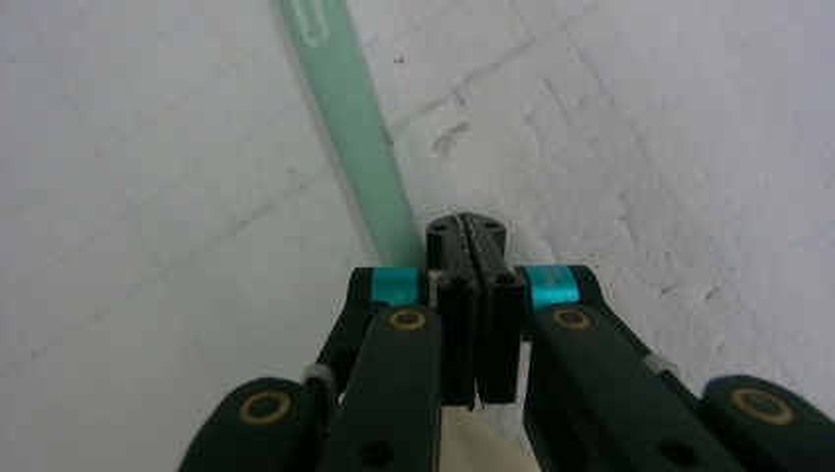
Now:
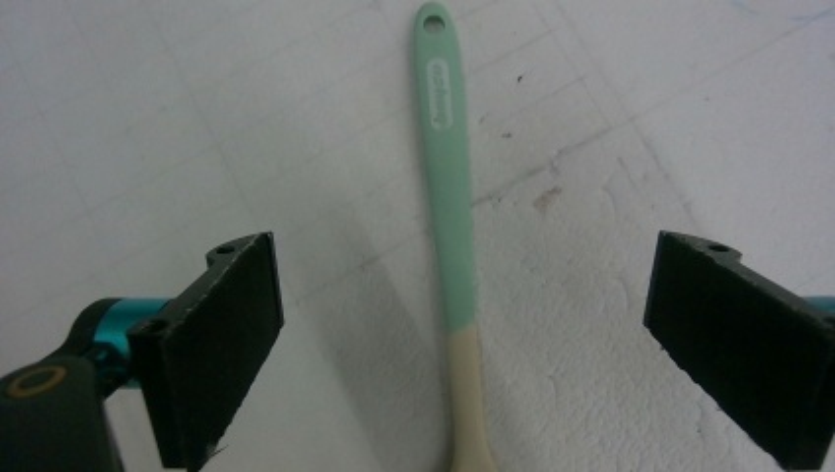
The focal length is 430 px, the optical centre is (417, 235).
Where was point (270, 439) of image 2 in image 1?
[143, 427]
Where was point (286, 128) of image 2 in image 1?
[143, 73]
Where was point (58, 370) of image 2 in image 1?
on the gripper
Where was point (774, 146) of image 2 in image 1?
[772, 47]
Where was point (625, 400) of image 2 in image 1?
hidden
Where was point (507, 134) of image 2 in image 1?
[399, 59]
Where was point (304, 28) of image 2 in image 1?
out of view
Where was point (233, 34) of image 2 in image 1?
out of view
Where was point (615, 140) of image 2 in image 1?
[541, 56]
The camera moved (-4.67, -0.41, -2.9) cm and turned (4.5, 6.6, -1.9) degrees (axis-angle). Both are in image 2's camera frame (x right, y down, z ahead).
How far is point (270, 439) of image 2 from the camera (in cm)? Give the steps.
Same point in image 1: (143, 427)
Lens distortion: small
With the camera's turn undone = (143, 427) rotated by (-4.5, -6.6, 1.9) degrees = (46, 477)
Shift in x = 46 - 270 = -224 px
Pixels from centre = 46 - 417 = -371 px
Depth = (focal length * move right - pixels from centre * move ahead) / shift = (430 * (-4.67) - (-371) * (-2.9)) / (-224) = (-2008.1 - 1075.9) / (-224) = -3084 / (-224) = 13.8 cm
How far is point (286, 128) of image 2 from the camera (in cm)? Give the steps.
Same point in image 1: (143, 73)
Lens distortion: small
With the camera's turn undone = (143, 73) rotated by (-4.5, -6.6, 1.9) degrees = (82, 89)
Shift in x = 82 - 286 = -204 px
Pixels from centre = 82 - 417 = -335 px
Depth = (focal length * move right - pixels from centre * move ahead) / shift = (430 * (-4.67) - (-335) * (-2.9)) / (-204) = (-2008.1 - 971.5) / (-204) = -2979.6 / (-204) = 14.6 cm
